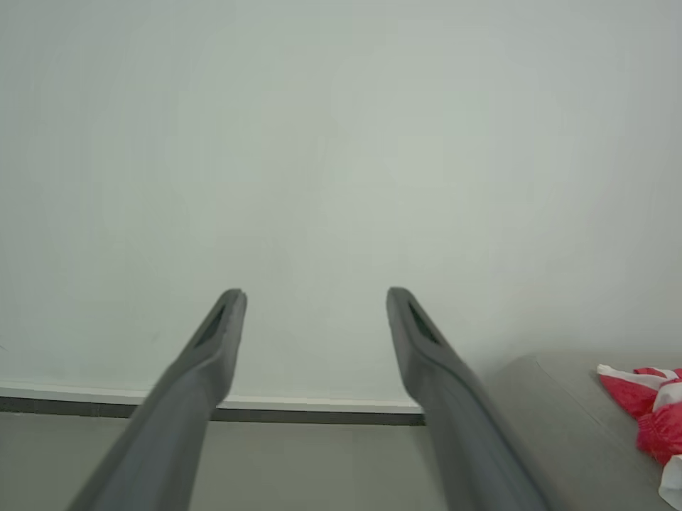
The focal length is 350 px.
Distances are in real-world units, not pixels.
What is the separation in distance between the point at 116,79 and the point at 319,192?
309mm

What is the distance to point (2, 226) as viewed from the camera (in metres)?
0.426

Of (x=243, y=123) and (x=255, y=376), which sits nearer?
(x=243, y=123)

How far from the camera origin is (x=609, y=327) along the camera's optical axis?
88.9cm

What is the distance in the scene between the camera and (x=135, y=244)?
490 mm

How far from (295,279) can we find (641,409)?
20.79 inches

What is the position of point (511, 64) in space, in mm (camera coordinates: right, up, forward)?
(253, 287, 531)

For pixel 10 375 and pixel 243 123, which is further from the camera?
pixel 10 375

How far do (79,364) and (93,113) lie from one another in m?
0.422

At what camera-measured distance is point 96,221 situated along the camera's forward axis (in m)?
0.460

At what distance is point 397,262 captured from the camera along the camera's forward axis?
0.634 meters

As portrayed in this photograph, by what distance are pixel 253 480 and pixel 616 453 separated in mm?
547

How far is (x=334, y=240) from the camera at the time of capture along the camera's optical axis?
58.0cm

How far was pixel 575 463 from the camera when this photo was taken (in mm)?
511

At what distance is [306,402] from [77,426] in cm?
42.4

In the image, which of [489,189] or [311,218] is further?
[489,189]

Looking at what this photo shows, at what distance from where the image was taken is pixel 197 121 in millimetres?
443

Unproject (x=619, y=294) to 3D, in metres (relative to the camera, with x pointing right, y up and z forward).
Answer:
(0.632, -0.088, 0.841)

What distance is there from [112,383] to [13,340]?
173 millimetres

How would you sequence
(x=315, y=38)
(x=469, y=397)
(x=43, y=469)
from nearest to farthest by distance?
(x=469, y=397) → (x=315, y=38) → (x=43, y=469)

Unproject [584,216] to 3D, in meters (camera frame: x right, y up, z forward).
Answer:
(0.466, 0.075, 0.707)

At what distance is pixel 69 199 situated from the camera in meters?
0.437

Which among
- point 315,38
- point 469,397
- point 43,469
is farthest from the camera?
point 43,469
